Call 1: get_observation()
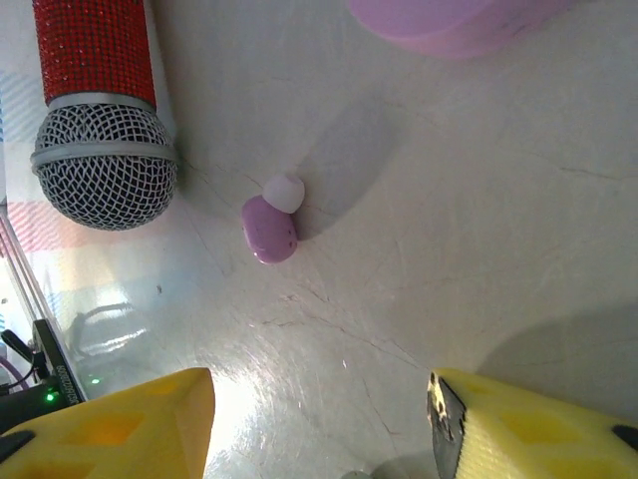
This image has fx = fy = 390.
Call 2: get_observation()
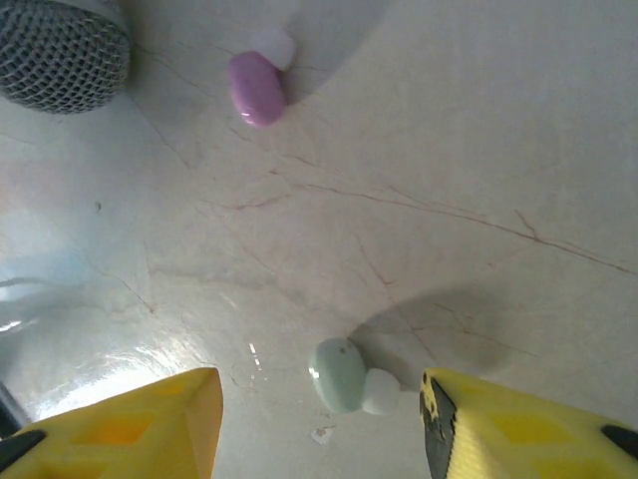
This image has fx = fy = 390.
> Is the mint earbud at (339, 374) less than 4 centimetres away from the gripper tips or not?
Yes.
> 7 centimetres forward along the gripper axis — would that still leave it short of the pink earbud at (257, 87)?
No.
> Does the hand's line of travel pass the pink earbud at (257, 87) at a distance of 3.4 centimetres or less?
No.
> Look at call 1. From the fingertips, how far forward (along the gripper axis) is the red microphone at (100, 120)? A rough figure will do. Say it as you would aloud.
Seven centimetres.
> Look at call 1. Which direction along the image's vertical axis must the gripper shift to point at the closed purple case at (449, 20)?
Up.
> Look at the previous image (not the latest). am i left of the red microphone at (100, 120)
No.
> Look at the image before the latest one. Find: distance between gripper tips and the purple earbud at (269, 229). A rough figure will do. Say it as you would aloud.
Five centimetres.
